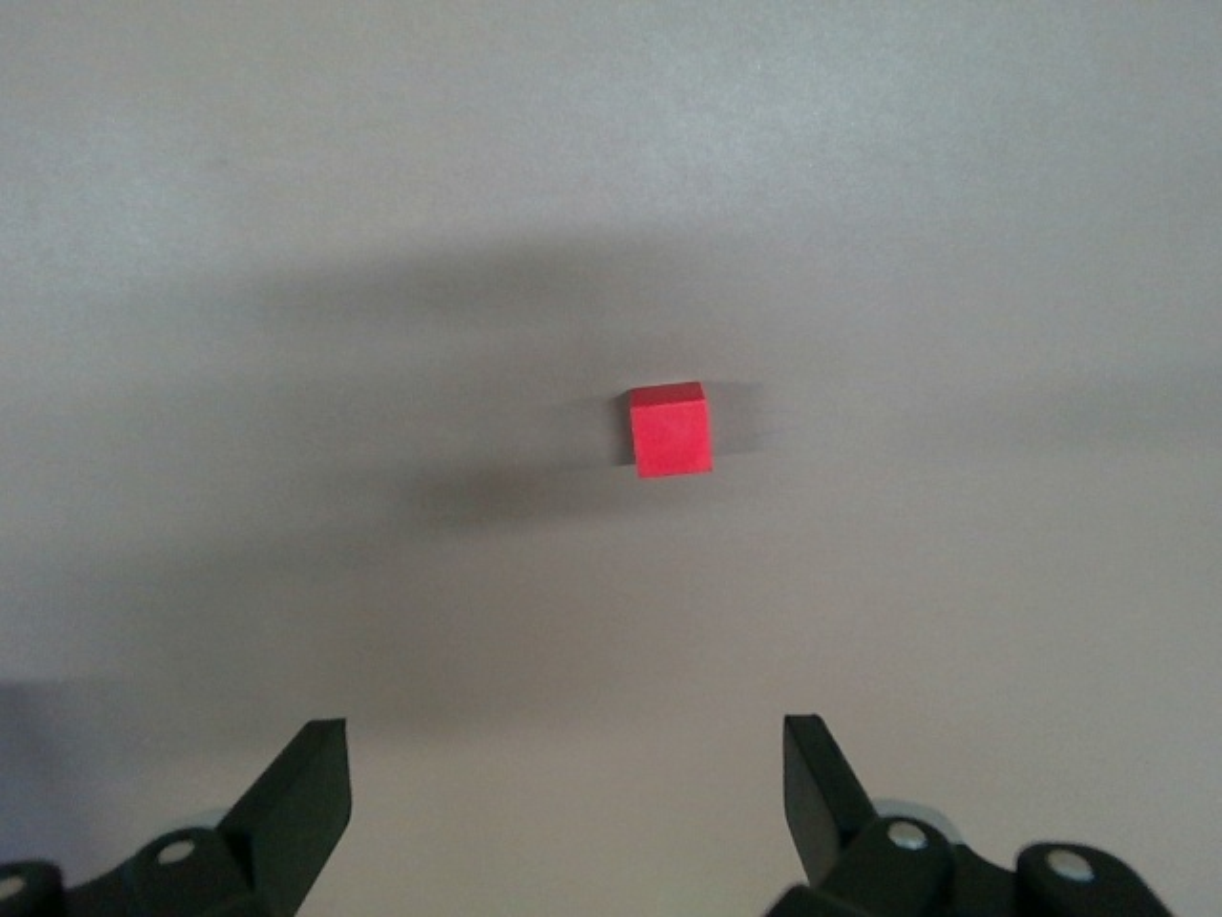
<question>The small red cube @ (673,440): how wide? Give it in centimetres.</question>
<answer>~3.6 cm</answer>
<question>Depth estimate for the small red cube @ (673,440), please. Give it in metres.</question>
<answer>~0.343 m</answer>
